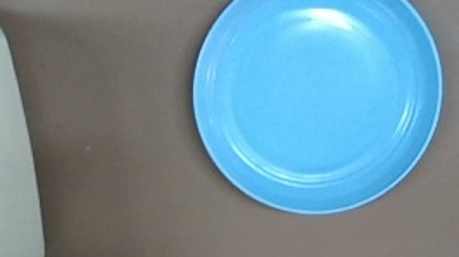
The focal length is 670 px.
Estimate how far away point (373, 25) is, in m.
0.534
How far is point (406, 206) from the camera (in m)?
0.578
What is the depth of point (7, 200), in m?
0.481
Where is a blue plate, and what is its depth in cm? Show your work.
Position in the image: (318, 76)
Endpoints: (194, 90), (440, 90)
Size in pixels = 440 − 194 = 246 px
Real size ≈ 19.9 cm
Depth = focal length × real size / size in pixels = 670 × 19.9 / 246 = 54.2 cm
